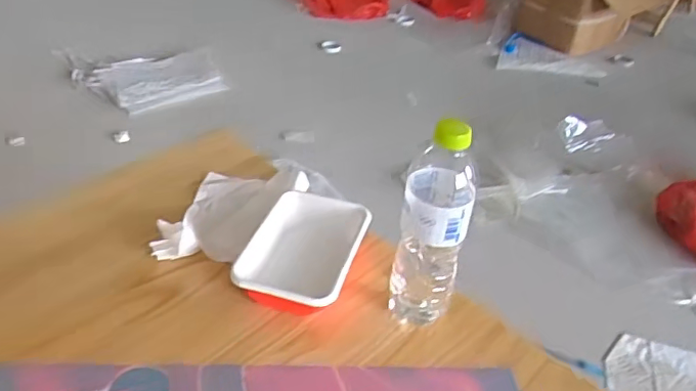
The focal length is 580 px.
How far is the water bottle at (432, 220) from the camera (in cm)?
58.6
